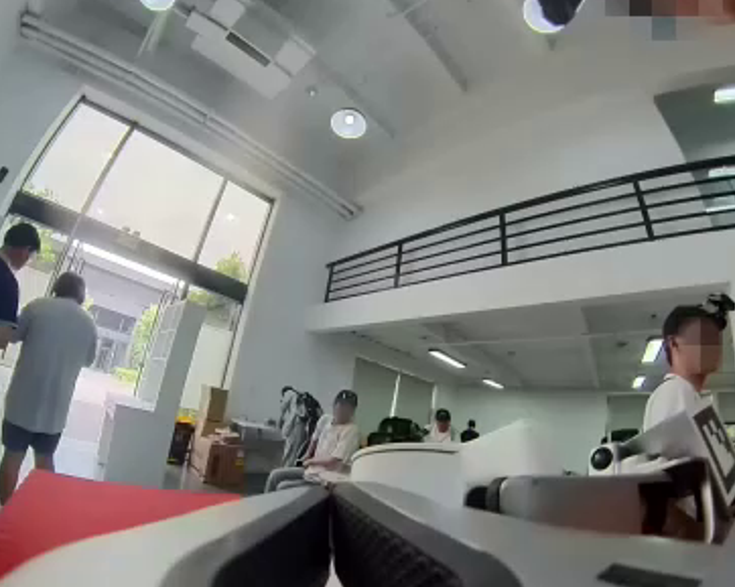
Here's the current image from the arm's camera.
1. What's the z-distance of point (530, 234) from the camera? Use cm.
300.7 cm
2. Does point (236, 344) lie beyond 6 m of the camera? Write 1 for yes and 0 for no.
0
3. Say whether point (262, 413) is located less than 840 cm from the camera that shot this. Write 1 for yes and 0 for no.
1
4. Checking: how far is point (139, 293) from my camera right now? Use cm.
305.0 cm
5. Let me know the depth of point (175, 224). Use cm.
342.0 cm
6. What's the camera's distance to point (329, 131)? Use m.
4.622 m
